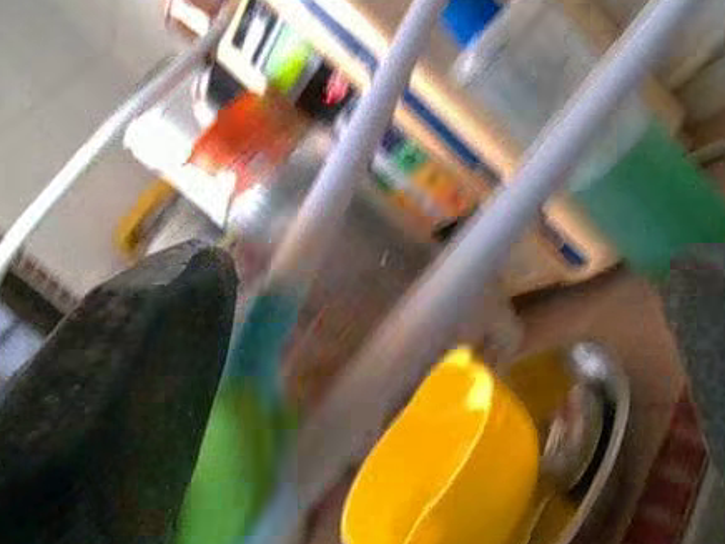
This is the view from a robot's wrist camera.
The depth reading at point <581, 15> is 426 millimeters.
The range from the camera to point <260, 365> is 98 millimeters.
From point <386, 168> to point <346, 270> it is 74 millimeters.
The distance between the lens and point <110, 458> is 63 millimeters.
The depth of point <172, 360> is 74 millimeters.
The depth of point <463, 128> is 362 millimeters.
